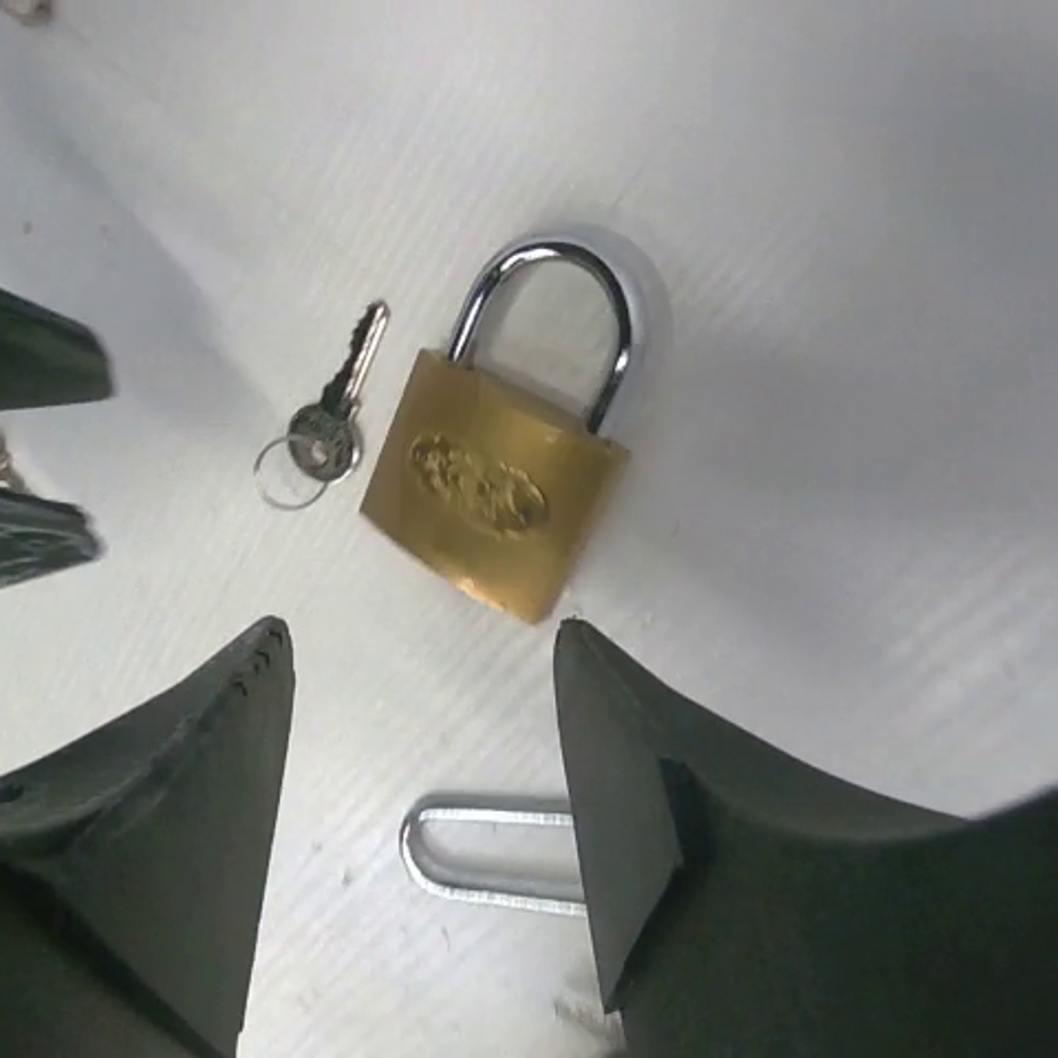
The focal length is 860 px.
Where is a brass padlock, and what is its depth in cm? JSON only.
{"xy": [490, 483], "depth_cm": 16.6}
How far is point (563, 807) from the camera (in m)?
0.195
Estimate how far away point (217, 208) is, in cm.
19.7
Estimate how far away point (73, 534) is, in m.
0.149
